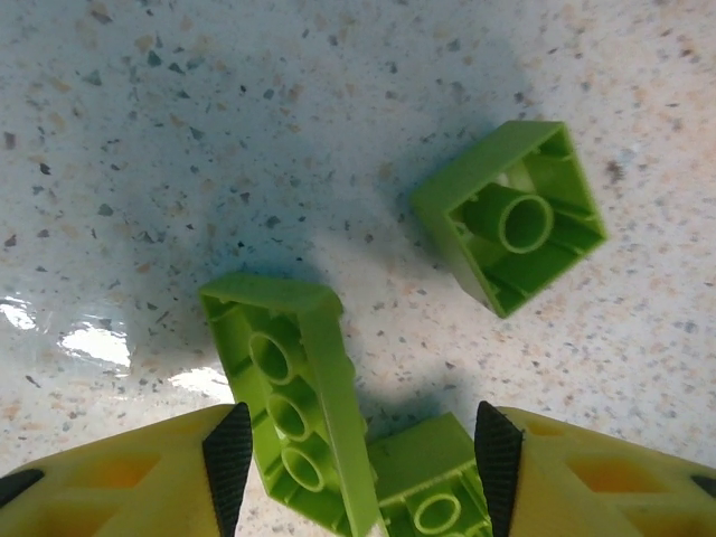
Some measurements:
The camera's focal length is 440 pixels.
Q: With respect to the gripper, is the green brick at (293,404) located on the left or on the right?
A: My answer: left.
